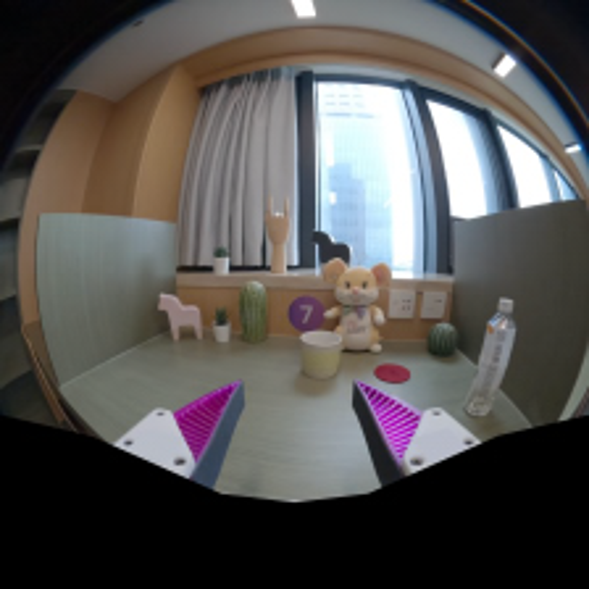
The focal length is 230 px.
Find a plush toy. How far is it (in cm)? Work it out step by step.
Location: (356, 290)
Edges: (348, 348), (358, 270)
Span in the image = sqrt((358 - 348)^2 + (348 - 270)^2) = 79 px
True span ≈ 21.5 cm
Distance from the camera = focal length * true span / span in the image = 230 * 21.5 / 79 = 62.6 cm
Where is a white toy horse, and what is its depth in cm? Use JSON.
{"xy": [180, 314], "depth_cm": 66.9}
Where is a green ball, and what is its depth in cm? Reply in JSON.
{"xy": [443, 337], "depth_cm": 53.1}
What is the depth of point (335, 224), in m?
1.296
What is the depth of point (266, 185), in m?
1.002
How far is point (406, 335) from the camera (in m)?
0.683
